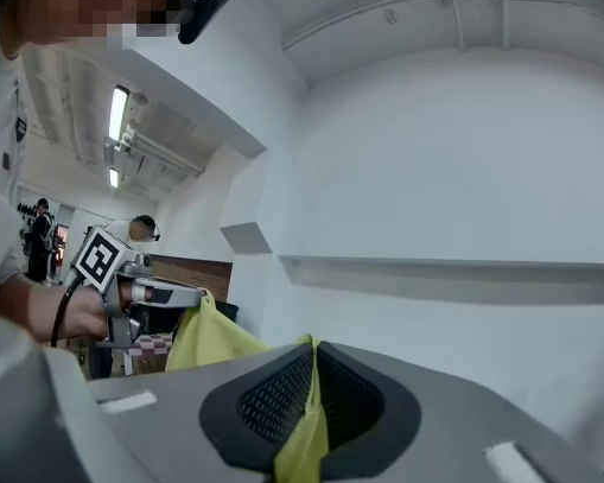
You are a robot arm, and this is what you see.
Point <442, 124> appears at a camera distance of 637 mm.
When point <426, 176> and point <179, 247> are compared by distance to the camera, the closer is point <426, 176>.
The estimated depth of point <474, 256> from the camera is 452 mm.
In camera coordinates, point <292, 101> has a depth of 1256 mm.
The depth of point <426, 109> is 704 mm.
